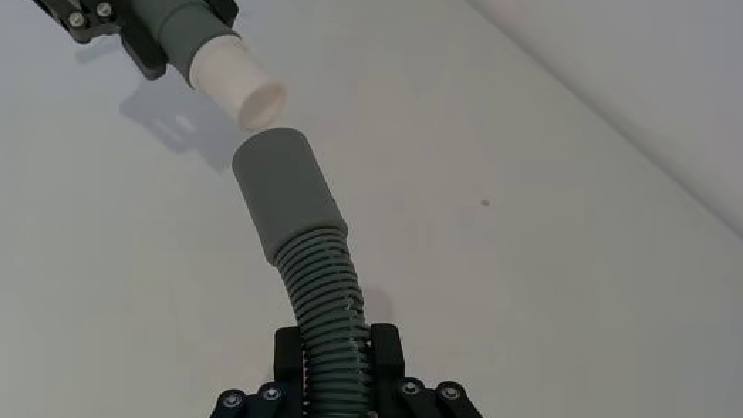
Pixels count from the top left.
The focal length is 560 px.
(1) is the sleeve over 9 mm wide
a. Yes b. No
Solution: a
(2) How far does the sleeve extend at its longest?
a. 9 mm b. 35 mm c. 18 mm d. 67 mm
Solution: b
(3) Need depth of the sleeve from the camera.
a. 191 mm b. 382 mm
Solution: a
